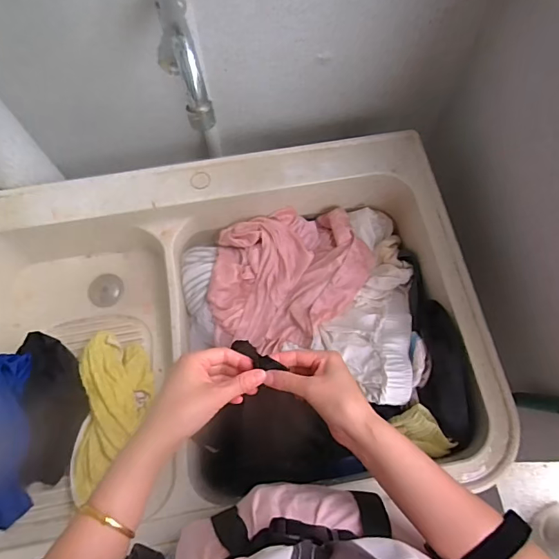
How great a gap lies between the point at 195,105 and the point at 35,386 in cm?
50.6

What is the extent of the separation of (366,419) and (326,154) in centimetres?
51.0

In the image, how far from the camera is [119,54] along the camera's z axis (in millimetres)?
686

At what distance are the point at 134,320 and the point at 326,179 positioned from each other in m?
0.429

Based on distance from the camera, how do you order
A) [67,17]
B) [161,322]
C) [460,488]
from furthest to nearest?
1. [161,322]
2. [67,17]
3. [460,488]

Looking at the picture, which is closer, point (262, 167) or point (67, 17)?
point (67, 17)

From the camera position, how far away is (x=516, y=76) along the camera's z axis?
2.124ft

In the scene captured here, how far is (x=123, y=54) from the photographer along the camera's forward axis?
686mm

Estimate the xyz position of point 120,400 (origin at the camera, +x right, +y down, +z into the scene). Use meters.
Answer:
(-0.238, 0.181, 0.665)

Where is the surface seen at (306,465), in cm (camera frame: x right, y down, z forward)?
(4.3, 29.6, 70.2)

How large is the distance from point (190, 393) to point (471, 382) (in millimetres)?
435

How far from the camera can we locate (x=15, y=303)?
819mm

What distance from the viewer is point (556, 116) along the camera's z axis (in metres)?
0.577

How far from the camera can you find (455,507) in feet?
1.249

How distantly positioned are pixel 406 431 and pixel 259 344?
27.2 cm

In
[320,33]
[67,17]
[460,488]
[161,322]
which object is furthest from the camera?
[161,322]

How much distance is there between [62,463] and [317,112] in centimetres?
74.8

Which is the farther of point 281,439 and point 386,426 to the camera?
point 281,439

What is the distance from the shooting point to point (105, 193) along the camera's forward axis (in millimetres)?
768

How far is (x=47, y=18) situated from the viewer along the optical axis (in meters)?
0.632

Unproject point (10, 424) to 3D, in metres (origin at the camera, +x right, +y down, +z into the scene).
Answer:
(-0.384, 0.207, 0.638)

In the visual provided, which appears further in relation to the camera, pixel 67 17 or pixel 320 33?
pixel 320 33

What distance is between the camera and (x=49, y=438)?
2.112 feet
